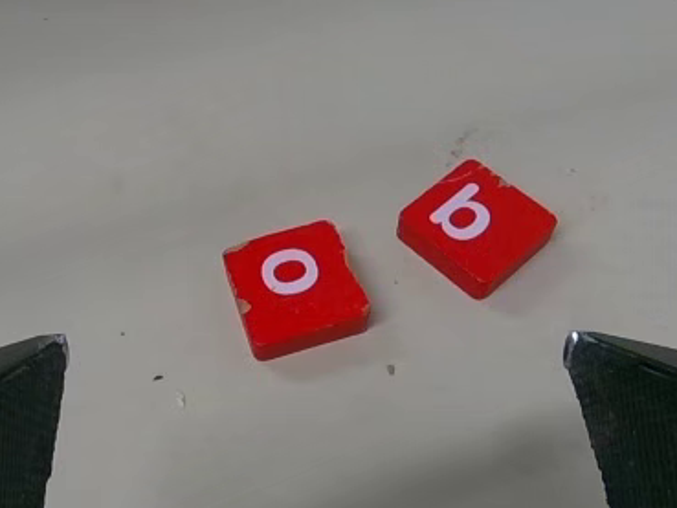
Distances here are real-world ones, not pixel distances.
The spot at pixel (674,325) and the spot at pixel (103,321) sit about 13.6 cm from each other.
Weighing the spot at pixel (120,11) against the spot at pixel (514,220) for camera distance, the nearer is the spot at pixel (514,220).
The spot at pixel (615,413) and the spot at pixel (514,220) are 9.8 cm apart.
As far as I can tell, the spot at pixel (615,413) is 9.5 cm from the camera.
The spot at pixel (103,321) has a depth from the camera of 17.5 cm.
